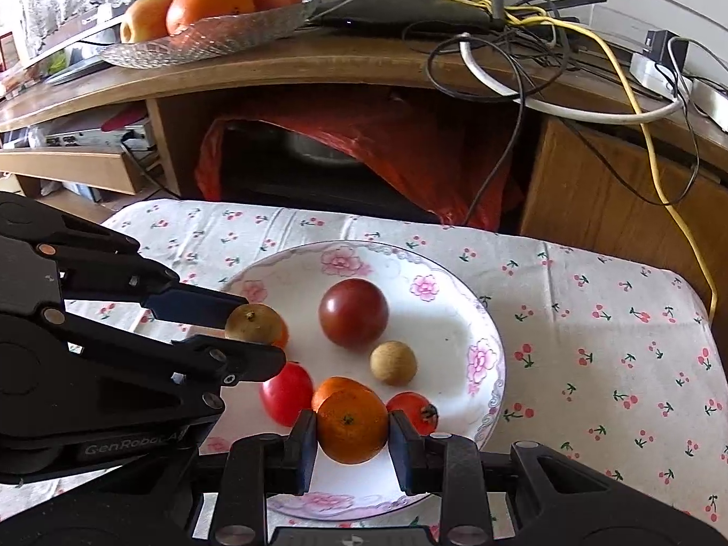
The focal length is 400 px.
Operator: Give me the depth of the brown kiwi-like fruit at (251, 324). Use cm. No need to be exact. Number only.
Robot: 18
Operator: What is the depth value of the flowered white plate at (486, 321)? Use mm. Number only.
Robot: 221
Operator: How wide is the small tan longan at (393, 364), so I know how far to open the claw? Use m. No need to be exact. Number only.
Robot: 0.03
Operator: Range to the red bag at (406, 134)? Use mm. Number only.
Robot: 371
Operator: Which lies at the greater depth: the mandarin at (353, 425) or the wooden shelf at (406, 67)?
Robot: wooden shelf
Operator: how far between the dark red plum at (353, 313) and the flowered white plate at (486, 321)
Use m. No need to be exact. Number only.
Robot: 0.08
